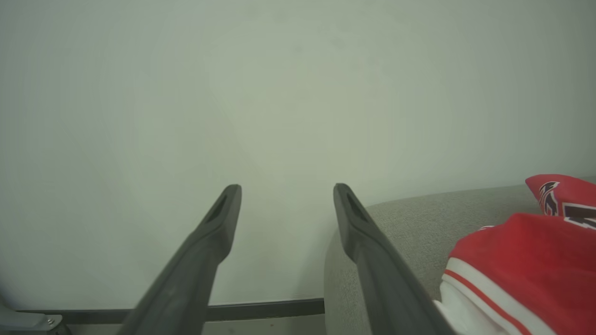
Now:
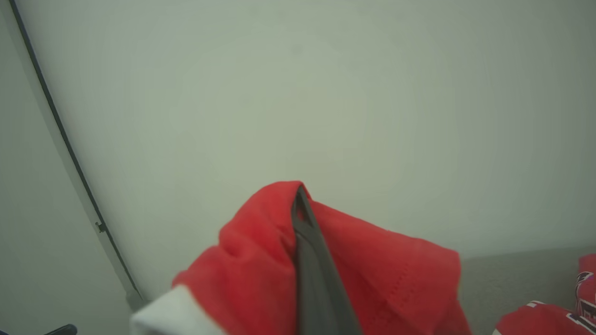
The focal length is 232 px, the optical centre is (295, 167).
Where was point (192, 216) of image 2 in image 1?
[36, 155]
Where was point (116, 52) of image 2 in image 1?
out of view
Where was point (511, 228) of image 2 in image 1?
[441, 165]
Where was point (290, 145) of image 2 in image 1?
[181, 43]
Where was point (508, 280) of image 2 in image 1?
[443, 213]
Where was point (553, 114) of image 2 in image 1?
[499, 27]
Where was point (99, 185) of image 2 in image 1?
out of view
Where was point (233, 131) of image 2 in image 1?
[90, 15]
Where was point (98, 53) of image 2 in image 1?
out of view
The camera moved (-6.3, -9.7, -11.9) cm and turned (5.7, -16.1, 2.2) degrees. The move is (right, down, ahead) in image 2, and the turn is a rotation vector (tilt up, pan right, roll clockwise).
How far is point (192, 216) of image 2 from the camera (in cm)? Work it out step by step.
Same point in image 1: (36, 155)
Lens distortion: too large to triangulate
Estimated depth ≈ 65.1 cm
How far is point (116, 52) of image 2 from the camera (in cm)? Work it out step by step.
Same point in image 1: out of view, so can't triangulate
Estimated depth ≈ 53.8 cm
